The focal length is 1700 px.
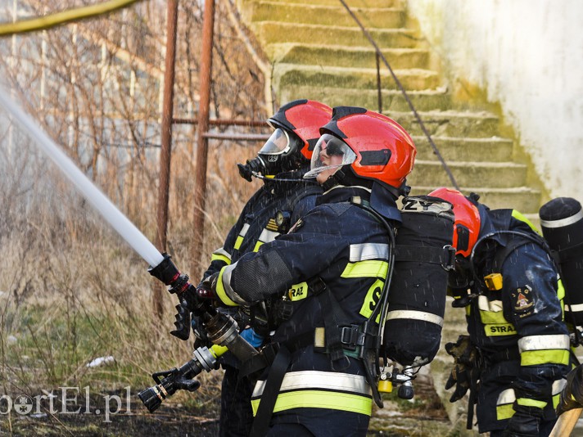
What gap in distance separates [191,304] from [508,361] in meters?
2.22

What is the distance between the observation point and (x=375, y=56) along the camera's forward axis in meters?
18.3

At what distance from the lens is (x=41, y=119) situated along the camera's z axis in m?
18.4

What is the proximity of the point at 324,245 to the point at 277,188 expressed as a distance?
9.09 ft

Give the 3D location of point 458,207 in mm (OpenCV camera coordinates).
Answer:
(840, -55, 8551)

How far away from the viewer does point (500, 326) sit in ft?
28.2

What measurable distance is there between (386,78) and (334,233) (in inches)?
451

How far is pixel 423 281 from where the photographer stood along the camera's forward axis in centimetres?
671

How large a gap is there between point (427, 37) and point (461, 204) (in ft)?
36.5

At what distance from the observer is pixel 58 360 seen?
12516mm

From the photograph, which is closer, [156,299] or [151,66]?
[156,299]

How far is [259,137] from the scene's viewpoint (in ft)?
47.7

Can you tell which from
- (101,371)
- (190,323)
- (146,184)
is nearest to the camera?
(190,323)

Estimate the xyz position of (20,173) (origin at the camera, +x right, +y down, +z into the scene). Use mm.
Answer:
(-2395, -402, 15098)

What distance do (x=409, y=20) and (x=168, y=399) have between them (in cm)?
904

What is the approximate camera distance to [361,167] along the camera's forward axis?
6.95 meters

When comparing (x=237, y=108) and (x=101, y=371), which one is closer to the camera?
(x=101, y=371)

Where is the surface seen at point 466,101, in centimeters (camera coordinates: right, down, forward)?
(183, -122, 1779)

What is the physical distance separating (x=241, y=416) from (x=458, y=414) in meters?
3.17

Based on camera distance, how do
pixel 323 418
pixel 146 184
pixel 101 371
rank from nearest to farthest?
pixel 323 418 < pixel 101 371 < pixel 146 184

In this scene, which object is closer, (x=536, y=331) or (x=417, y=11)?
(x=536, y=331)

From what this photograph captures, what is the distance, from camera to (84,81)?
68.5 ft

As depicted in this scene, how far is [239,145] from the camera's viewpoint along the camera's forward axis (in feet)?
68.2
